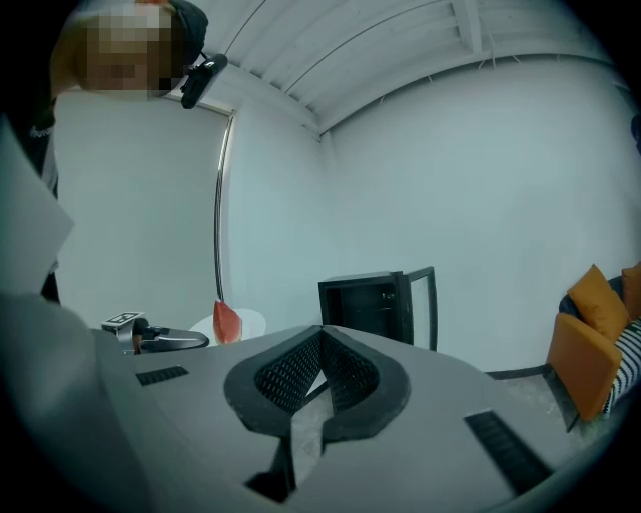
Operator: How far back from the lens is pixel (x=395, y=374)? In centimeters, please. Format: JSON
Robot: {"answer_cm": 5.1}
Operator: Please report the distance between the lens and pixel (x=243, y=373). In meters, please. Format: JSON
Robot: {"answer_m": 0.051}
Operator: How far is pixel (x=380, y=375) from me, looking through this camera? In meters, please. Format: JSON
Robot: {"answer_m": 0.052}
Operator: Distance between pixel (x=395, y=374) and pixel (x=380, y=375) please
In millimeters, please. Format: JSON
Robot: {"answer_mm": 7}
